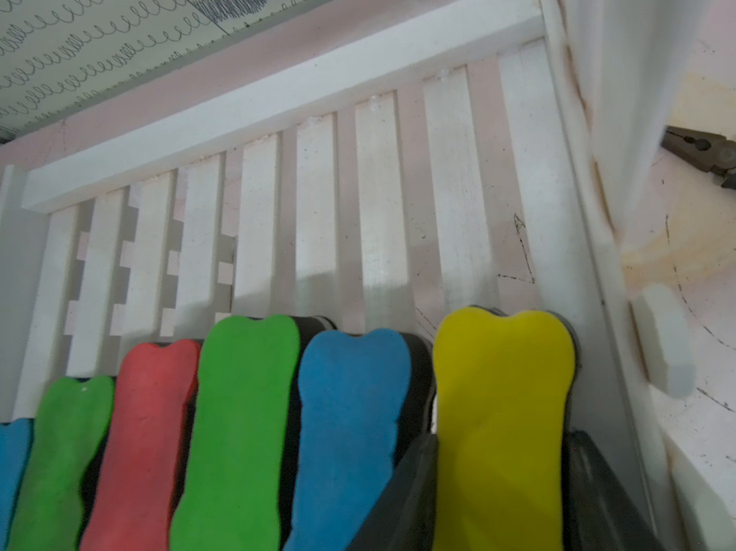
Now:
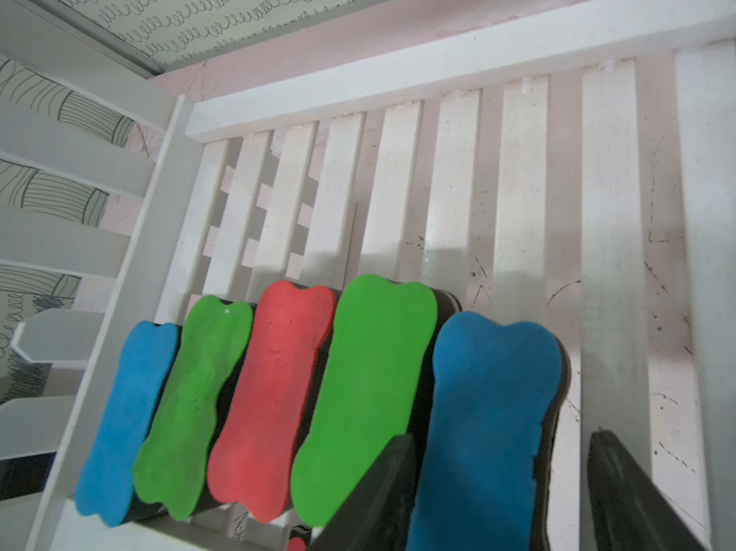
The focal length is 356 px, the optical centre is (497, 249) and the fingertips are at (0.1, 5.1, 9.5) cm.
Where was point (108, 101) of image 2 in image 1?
out of view
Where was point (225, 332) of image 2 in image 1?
[84, 412]
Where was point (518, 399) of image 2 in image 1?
[375, 402]
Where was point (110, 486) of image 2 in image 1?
out of view
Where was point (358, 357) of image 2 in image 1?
[226, 402]
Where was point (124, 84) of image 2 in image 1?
out of view
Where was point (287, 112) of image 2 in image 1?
[136, 165]
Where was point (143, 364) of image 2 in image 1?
out of view
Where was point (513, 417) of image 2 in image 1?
[372, 421]
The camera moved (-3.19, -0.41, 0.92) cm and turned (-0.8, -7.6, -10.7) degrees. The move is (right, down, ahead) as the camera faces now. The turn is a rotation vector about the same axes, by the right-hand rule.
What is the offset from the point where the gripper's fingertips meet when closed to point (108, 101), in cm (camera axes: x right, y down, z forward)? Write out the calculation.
Match in image 1: out of view, so can't triangulate
Depth: about 17.6 cm
Right of the camera: about -19.3 cm
Down from the camera: about -6.8 cm
Offset = (right, down, depth) - fingertips = (-19.3, -6.8, 17.6) - (0.1, 5.1, 9.5) = (-19.4, -11.9, 8.1) cm
Between the fingers? no
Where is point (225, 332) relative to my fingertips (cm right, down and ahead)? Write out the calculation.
Match in image 1: (84, 412)
Lens distortion: small
With the camera's turn undone = (84, 412) rotated by (0.8, 7.6, 10.7) degrees = (163, 321)
Parallax in x = 163 - 225 = -62 px
Pixels from centre = 163 - 497 = -334 px
Depth = (focal length * move right - pixels from centre * move ahead) / parallax = (356 * (-3.19) - (-334) * 0.92) / (-62) = (-1135.64 - (-307.28)) / (-62) = -828.36 / (-62) = 13.4 cm
Right of the camera: about -10.3 cm
Down from the camera: about 2.9 cm
Offset = (right, down, depth) - fingertips = (-10.3, 2.9, 13.4) - (0.1, 5.1, 9.5) = (-10.4, -2.2, 3.9) cm
Between the fingers? no
